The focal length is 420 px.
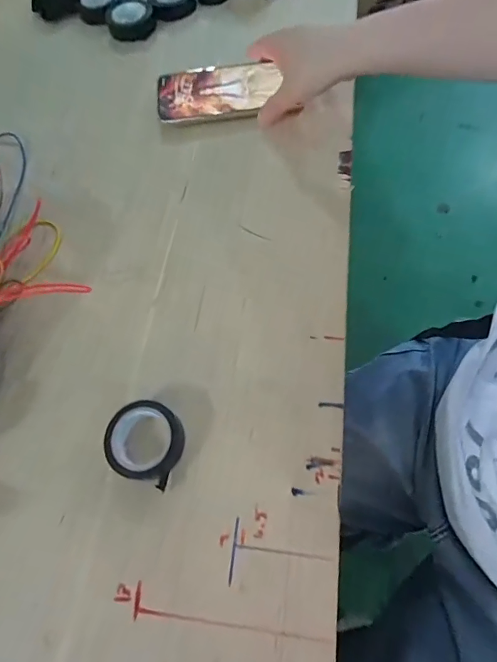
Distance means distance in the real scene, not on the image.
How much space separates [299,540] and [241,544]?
40 mm

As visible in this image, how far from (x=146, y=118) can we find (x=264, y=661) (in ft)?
1.587

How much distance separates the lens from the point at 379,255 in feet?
3.673

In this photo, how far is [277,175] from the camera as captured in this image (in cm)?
41.0

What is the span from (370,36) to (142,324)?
1.059 feet

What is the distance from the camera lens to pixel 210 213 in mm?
402

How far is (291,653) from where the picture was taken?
27.2cm

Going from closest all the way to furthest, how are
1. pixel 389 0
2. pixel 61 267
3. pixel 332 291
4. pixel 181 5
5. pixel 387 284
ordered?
pixel 332 291, pixel 61 267, pixel 181 5, pixel 387 284, pixel 389 0

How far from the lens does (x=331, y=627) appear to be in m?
0.274

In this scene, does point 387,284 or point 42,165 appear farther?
point 387,284

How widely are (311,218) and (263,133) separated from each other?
0.117 meters

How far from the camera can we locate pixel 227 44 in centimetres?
53.5

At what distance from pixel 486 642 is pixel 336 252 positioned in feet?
1.178

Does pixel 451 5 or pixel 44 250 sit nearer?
pixel 451 5

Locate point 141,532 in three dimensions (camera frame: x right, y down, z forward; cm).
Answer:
(-7.5, 14.2, 30.9)

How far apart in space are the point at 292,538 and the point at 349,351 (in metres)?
0.893

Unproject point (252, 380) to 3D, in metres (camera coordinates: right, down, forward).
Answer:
(0.003, 0.039, 0.342)

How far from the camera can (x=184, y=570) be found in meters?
0.296

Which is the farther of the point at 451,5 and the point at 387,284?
the point at 387,284

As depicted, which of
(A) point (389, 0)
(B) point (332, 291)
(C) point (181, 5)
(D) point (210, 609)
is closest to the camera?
(D) point (210, 609)

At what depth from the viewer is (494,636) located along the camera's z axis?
1.196ft

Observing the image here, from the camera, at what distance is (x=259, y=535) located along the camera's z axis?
0.298 m

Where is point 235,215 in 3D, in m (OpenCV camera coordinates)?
(-0.012, -0.113, 0.400)
